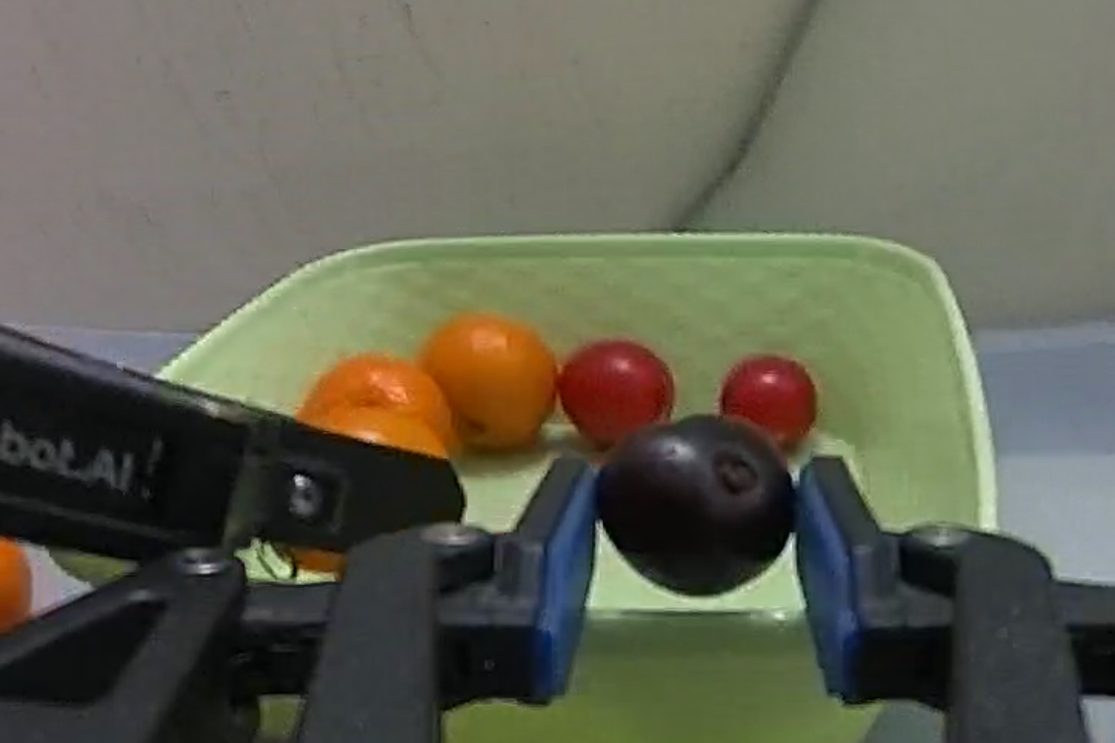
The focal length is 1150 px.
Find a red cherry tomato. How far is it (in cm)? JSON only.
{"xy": [615, 391], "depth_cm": 28.0}
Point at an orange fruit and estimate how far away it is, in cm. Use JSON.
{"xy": [495, 369], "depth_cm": 28.0}
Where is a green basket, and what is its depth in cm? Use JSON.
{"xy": [683, 696], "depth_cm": 15.7}
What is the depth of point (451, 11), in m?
0.35
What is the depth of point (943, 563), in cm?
9.8
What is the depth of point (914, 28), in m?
0.34
